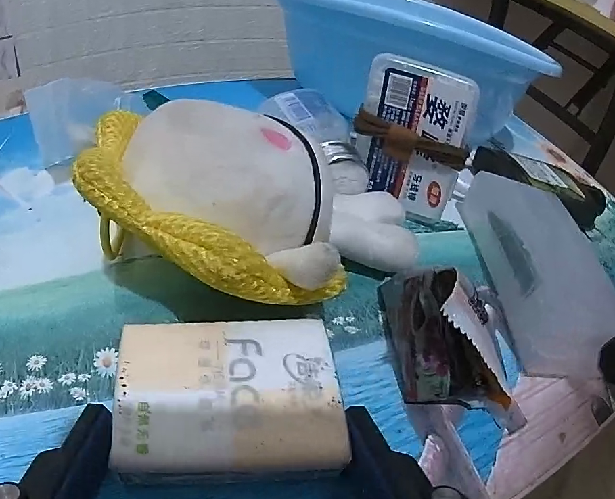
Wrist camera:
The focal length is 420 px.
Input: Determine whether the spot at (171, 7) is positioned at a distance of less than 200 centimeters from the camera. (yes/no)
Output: Yes.
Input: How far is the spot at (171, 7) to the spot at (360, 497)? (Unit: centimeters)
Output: 83.8 centimeters.
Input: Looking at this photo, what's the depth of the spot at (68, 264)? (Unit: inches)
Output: 6.2 inches.
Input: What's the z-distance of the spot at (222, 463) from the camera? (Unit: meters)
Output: 0.091 meters.
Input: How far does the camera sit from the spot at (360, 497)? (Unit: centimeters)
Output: 9.0 centimeters.
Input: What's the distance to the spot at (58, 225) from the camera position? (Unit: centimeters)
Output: 17.5 centimeters.
